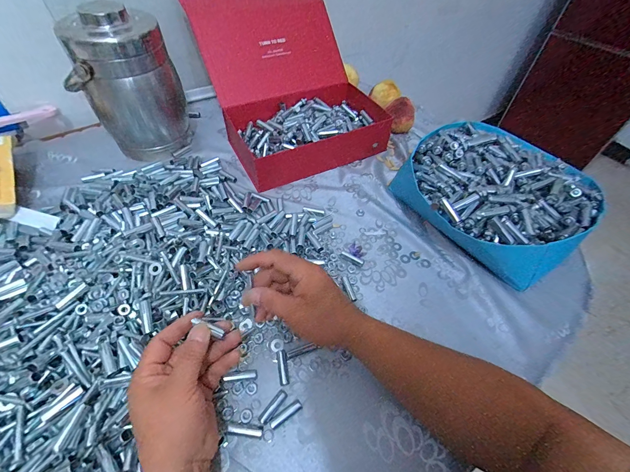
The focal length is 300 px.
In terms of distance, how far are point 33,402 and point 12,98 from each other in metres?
0.597

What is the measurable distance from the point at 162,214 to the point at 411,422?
448 mm

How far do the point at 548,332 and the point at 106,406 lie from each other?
561mm

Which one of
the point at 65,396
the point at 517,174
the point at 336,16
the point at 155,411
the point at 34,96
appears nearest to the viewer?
the point at 155,411

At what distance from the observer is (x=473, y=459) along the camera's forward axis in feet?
0.996

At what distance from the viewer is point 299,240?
0.470 metres

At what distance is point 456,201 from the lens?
1.475 ft

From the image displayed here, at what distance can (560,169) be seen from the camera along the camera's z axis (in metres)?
0.486

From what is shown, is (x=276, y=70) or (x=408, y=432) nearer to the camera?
(x=408, y=432)

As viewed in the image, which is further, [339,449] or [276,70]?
[276,70]

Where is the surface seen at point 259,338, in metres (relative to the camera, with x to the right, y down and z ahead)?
(-0.072, 0.135, 0.392)

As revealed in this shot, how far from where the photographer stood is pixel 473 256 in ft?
1.547

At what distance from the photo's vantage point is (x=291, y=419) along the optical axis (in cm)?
33.8

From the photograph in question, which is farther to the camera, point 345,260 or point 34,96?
point 34,96

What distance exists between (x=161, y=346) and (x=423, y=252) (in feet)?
1.281

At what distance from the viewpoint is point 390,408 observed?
1.152 feet

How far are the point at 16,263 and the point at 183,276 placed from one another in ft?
0.822

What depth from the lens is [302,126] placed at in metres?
0.574

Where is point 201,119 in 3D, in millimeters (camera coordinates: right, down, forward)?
(-265, -273, 698)

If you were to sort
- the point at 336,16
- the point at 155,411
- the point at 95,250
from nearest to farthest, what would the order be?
the point at 155,411, the point at 95,250, the point at 336,16

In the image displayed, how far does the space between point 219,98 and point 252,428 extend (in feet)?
1.872

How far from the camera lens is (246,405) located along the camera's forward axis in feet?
1.129

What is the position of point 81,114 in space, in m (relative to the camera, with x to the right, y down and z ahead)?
(-0.515, -0.268, 0.657)
